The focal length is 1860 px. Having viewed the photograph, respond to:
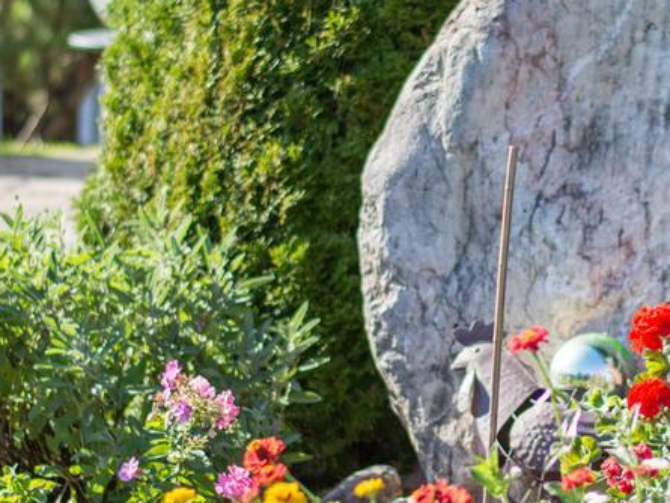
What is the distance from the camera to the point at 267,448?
2.64 metres

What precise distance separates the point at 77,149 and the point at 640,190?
9296 millimetres

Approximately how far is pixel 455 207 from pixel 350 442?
787 mm

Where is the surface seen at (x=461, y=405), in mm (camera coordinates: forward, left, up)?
(3747, -256, -313)

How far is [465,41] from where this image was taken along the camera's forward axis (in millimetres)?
4048

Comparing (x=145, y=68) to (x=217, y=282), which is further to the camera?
(x=145, y=68)

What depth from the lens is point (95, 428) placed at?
151 inches

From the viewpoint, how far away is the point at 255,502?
2.83m

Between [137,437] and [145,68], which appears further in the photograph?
[145,68]

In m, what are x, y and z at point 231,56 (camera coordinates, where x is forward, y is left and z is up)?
(4.65, 0.26, 0.48)

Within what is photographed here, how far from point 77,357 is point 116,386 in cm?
10

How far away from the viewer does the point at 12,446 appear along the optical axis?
13.6 feet

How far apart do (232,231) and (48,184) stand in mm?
5836

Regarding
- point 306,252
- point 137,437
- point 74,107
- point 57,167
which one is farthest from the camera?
point 74,107

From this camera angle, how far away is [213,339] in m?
4.05

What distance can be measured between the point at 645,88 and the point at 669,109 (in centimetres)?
7

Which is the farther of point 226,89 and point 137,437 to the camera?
point 226,89

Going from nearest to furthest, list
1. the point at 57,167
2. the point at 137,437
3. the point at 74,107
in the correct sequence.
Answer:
the point at 137,437, the point at 57,167, the point at 74,107

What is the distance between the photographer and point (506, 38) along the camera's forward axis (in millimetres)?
4012

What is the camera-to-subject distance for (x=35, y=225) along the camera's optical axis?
14.1 ft

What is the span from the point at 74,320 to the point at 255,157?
0.75m

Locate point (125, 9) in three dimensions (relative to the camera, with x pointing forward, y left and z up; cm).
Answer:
(511, 57, 65)

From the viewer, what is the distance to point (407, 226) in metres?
4.06
